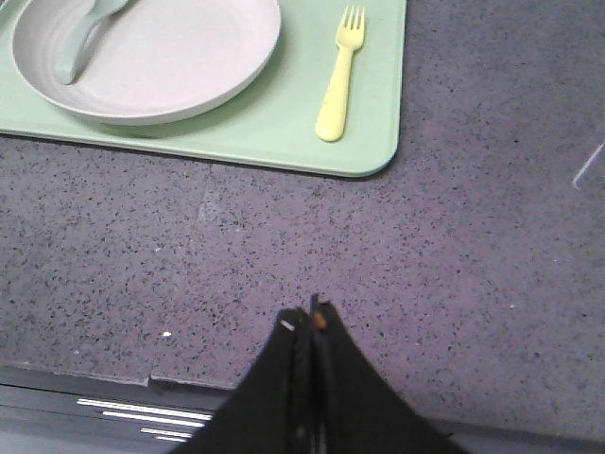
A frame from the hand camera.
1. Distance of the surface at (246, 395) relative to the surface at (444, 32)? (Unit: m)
around 0.445 m
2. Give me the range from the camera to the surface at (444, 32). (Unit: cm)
around 44.5 cm
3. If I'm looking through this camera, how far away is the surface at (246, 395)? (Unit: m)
around 0.076 m
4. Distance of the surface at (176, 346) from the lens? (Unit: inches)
around 11.3 in
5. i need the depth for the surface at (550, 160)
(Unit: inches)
around 14.3 in
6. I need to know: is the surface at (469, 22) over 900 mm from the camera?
no
